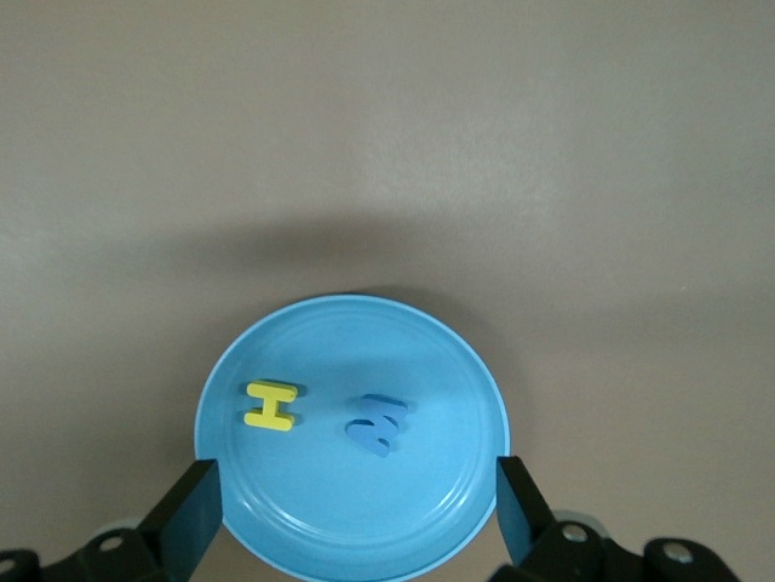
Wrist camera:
How far to the side of the end effector does the blue plate seen at (329, 509) lie? Measure in metres.
Left by 0.029 m
How far forward must the end effector still travel before its fingertips draw level with the blue plate seen at (329, 509)? Measure in metres.
0.144 m
In the robot's wrist image, does the tool tip move up or down to aim at the blue plate seen at (329, 509)?
Down
